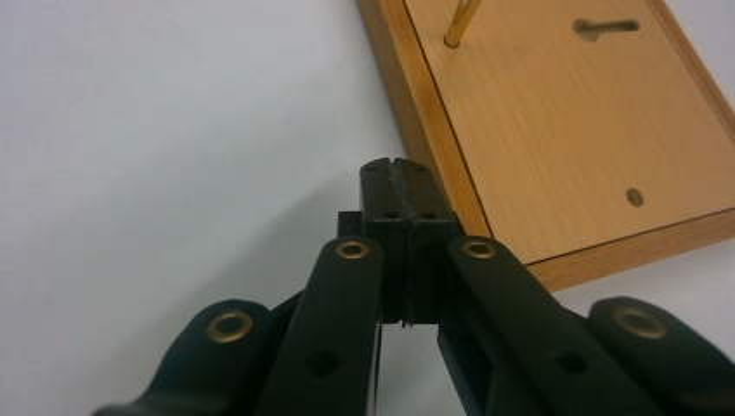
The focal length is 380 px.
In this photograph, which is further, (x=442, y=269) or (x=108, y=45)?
(x=108, y=45)

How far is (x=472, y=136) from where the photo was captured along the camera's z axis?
0.449ft

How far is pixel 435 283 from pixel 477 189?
5.8 cm

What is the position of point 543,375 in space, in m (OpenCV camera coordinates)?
(0.023, 0.022, 0.048)

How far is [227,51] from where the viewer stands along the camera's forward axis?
5.68 inches

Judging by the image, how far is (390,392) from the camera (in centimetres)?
11.0

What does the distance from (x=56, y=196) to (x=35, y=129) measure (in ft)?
0.087

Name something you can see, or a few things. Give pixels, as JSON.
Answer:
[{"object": "thin brass peg", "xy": [460, 21]}]

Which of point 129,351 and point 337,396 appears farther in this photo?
point 129,351

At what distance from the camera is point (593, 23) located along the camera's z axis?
0.583ft

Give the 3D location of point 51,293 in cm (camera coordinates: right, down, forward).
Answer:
(-9.0, 2.4, 10.6)

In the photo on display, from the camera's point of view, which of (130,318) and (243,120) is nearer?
(130,318)

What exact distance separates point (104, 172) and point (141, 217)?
20 millimetres

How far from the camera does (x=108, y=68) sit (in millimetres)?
134

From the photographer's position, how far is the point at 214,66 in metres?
0.141

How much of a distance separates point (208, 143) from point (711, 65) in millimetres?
235

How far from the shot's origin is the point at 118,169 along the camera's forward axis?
4.80 inches

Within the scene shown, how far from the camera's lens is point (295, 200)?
12.7 centimetres
